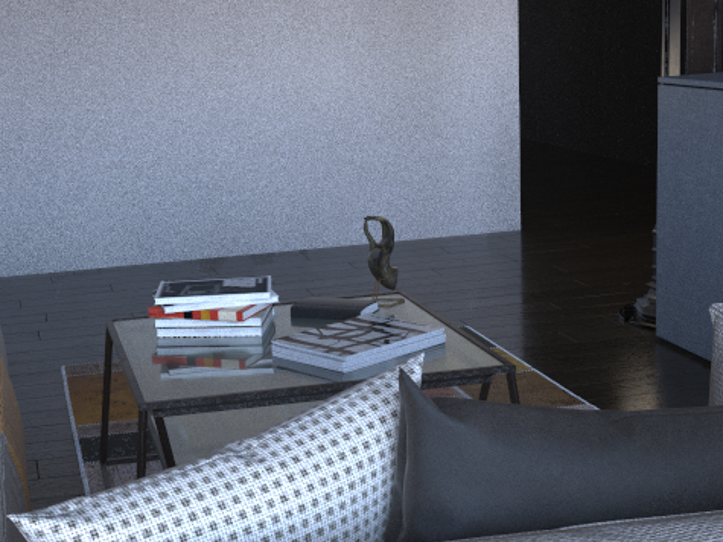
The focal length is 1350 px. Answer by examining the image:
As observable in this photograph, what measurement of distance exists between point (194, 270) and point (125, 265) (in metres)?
0.38

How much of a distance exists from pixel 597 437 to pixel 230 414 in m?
1.87

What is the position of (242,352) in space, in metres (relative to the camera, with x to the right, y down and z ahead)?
(-0.26, 0.18, 2.92)

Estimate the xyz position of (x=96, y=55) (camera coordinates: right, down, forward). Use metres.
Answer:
(-1.18, -0.96, 5.93)

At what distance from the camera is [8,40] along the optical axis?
582 cm

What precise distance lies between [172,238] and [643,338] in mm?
2449

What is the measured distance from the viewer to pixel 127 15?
594cm

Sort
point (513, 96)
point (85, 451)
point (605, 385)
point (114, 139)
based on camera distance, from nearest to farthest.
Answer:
point (85, 451) → point (605, 385) → point (114, 139) → point (513, 96)

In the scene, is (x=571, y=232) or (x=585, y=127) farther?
(x=585, y=127)

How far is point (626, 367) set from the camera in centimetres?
420

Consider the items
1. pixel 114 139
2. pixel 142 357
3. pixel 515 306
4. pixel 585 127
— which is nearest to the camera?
pixel 142 357

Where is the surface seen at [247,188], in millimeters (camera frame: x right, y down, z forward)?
(-528, -383, 6224)

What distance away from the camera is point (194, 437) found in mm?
3019

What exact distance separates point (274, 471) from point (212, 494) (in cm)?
7

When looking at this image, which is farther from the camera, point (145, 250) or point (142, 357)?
point (145, 250)

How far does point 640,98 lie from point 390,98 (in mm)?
2822

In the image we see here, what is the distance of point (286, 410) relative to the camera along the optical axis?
3.21 meters

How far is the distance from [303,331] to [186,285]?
0.31 m

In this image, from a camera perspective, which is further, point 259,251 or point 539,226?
point 539,226

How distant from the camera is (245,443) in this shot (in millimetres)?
1382

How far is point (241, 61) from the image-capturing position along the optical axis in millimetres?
6110

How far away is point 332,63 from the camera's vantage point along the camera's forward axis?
622 centimetres

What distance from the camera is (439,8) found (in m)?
6.31
